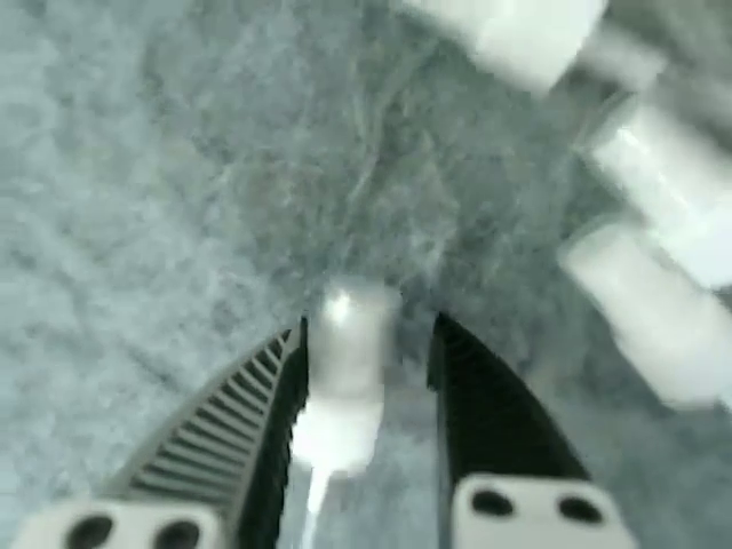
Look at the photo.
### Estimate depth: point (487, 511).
3 inches

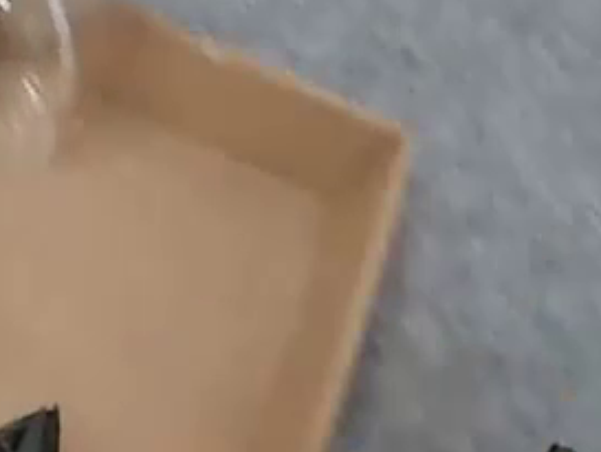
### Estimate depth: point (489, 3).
20 inches

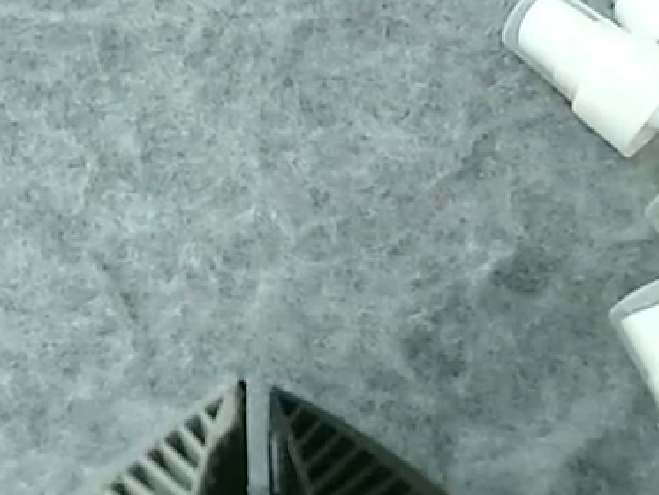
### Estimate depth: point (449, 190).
7 inches

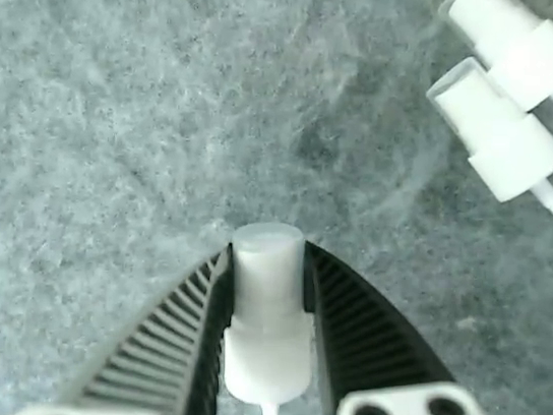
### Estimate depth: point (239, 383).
5 inches

